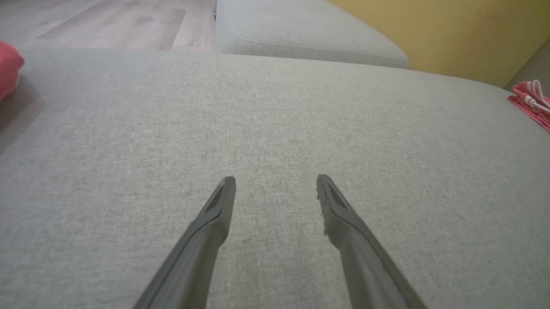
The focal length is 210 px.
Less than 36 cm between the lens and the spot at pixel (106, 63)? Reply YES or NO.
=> YES.
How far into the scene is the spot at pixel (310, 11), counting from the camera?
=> The spot at pixel (310, 11) sits about 72.6 cm away.
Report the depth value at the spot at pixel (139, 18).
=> Roughly 150.9 cm from the viewpoint.
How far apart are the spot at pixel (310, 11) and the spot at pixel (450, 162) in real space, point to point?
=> Roughly 76.2 cm.
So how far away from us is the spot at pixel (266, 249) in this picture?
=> Looks like 11.4 cm.
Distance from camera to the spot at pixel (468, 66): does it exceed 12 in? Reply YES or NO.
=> YES.
